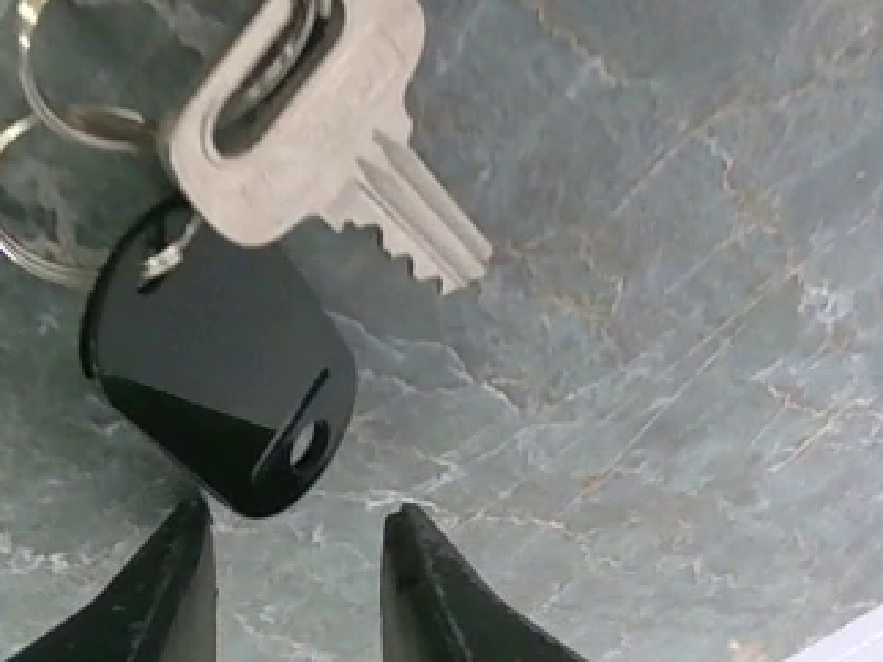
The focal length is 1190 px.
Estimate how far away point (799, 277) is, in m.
0.171
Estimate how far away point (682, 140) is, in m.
0.131
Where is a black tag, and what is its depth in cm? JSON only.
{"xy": [214, 348], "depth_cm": 11.3}
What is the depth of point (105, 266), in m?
0.100
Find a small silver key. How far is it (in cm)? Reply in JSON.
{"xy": [334, 170], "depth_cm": 10.2}
